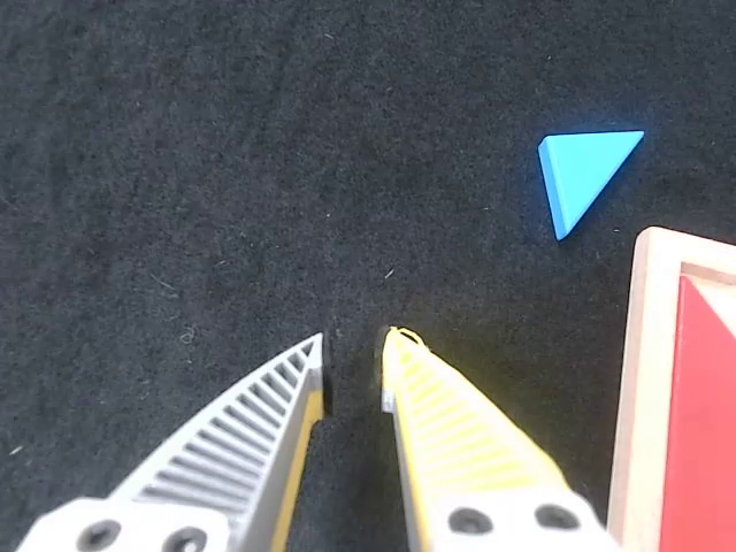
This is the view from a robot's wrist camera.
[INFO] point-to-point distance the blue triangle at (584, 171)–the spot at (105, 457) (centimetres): 16.4
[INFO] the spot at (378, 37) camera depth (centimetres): 18.8
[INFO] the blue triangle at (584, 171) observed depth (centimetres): 16.4
